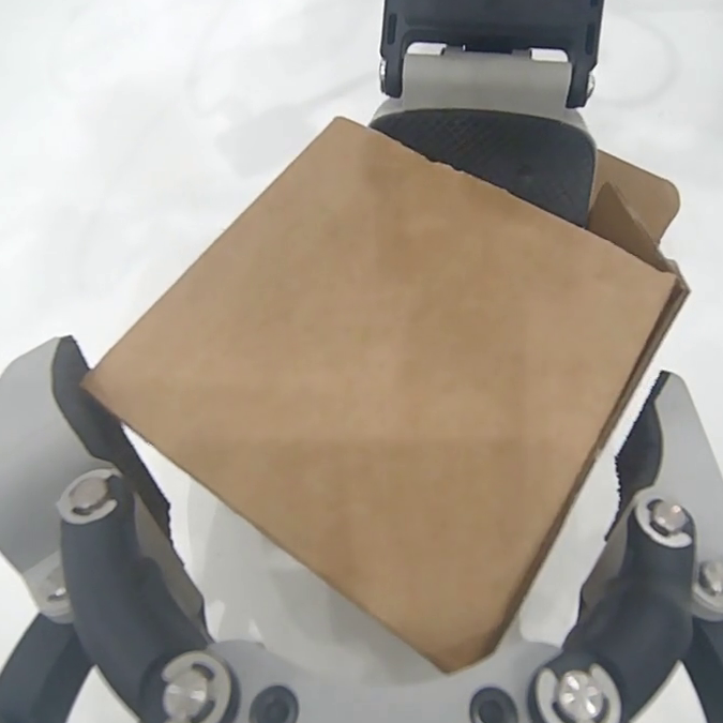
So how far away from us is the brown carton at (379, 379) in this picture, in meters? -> 0.09
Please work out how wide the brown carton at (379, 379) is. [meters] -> 0.08
